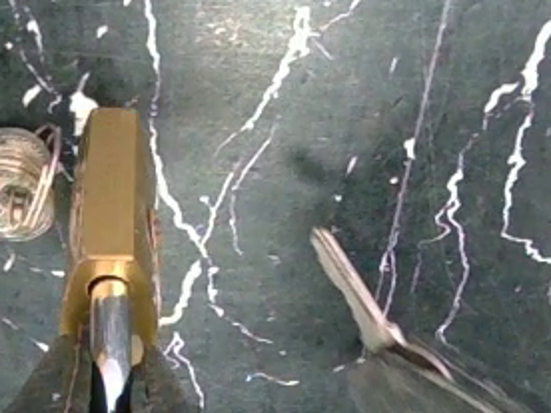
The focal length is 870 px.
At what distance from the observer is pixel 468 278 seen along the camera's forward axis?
0.699 ft

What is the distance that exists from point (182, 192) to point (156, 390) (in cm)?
7.8

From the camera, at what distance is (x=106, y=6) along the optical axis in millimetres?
164

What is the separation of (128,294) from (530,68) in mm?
99

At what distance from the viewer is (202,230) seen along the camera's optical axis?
0.19 meters

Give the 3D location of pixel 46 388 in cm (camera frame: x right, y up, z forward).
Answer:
(-3.1, -2.4, 11.1)

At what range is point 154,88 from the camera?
0.17 metres

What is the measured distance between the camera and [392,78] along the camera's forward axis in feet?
0.60

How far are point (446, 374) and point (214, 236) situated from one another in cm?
6.0

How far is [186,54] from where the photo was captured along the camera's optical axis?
0.565 feet

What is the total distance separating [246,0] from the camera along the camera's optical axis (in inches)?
6.66

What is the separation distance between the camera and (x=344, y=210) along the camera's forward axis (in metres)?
0.20

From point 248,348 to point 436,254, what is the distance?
49 millimetres

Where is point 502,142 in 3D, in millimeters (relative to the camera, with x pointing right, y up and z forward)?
(47, 13, 195)

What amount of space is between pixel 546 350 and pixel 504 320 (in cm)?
1.7

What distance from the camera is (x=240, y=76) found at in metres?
0.18

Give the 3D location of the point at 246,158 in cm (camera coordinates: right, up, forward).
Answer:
(-0.7, 1.0, 18.6)
